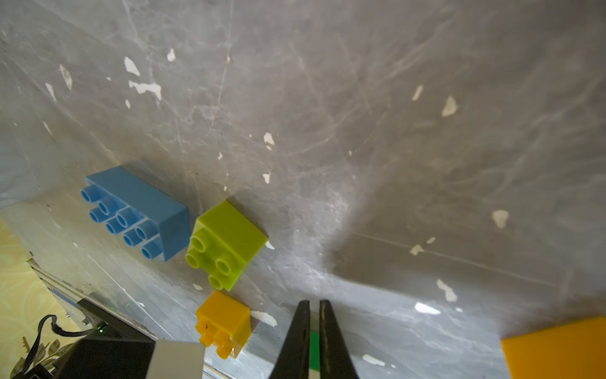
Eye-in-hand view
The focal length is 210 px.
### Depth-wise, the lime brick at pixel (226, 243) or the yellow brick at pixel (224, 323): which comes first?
The lime brick, it seems.

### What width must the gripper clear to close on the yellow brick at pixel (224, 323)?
Close to 4.4 cm.

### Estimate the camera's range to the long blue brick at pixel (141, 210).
Roughly 12.6 cm.

